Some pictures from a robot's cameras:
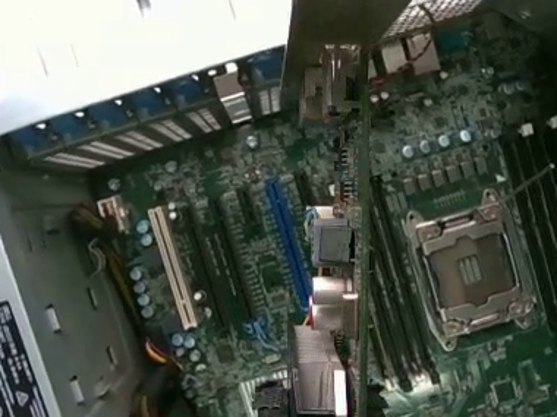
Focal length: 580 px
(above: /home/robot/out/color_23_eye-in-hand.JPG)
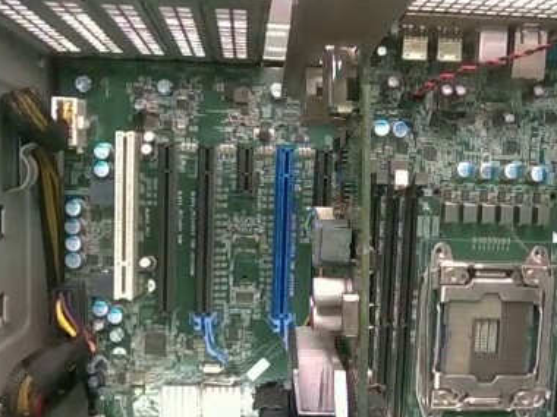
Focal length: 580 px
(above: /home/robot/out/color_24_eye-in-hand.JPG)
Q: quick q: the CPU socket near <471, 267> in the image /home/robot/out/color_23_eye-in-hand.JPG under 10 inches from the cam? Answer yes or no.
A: no
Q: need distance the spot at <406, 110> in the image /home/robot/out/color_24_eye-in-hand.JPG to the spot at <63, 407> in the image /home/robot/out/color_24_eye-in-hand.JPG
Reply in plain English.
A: Straight-line distance, the spot at <406, 110> in the image /home/robot/out/color_24_eye-in-hand.JPG to the spot at <63, 407> in the image /home/robot/out/color_24_eye-in-hand.JPG: 8.9 inches.
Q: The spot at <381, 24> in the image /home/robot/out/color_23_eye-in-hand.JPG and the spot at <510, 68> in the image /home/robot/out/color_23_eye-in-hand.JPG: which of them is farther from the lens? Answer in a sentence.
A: Measured from the camera, the farther of the spot at <381, 24> in the image /home/robot/out/color_23_eye-in-hand.JPG and the spot at <510, 68> in the image /home/robot/out/color_23_eye-in-hand.JPG is the spot at <510, 68> in the image /home/robot/out/color_23_eye-in-hand.JPG.
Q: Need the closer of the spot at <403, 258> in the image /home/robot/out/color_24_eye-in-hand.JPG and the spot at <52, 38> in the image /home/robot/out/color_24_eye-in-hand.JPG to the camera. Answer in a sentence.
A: Weighing the spot at <403, 258> in the image /home/robot/out/color_24_eye-in-hand.JPG against the spot at <52, 38> in the image /home/robot/out/color_24_eye-in-hand.JPG for camera distance, the nearer is the spot at <52, 38> in the image /home/robot/out/color_24_eye-in-hand.JPG.
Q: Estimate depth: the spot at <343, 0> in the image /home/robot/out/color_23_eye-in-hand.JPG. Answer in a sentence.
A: Along the camera's viewing axis, the spot at <343, 0> in the image /home/robot/out/color_23_eye-in-hand.JPG is 4.2 inches out.
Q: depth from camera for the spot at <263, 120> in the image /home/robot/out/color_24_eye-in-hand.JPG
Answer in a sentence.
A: The camera is separated from the spot at <263, 120> in the image /home/robot/out/color_24_eye-in-hand.JPG by 12.1 inches.
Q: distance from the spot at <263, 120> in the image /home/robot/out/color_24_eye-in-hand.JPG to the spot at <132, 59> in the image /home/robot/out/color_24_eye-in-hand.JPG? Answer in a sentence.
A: In the real scene, the spot at <263, 120> in the image /home/robot/out/color_24_eye-in-hand.JPG and the spot at <132, 59> in the image /home/robot/out/color_24_eye-in-hand.JPG are separated by 2.9 inches, point to point.
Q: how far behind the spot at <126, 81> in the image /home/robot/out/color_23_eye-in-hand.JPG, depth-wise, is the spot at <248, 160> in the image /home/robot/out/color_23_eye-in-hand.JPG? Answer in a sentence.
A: The extra depth of the spot at <248, 160> in the image /home/robot/out/color_23_eye-in-hand.JPG over the spot at <126, 81> in the image /home/robot/out/color_23_eye-in-hand.JPG is 5.9 inches.
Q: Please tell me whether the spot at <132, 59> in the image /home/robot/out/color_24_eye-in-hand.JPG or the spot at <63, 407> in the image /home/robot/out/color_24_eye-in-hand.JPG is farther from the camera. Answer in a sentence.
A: Of the two, the spot at <132, 59> in the image /home/robot/out/color_24_eye-in-hand.JPG and the spot at <63, 407> in the image /home/robot/out/color_24_eye-in-hand.JPG, the farther is the spot at <132, 59> in the image /home/robot/out/color_24_eye-in-hand.JPG.
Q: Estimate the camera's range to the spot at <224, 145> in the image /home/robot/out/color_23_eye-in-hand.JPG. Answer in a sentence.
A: The distance between the lens and the spot at <224, 145> in the image /home/robot/out/color_23_eye-in-hand.JPG is 15.9 inches.
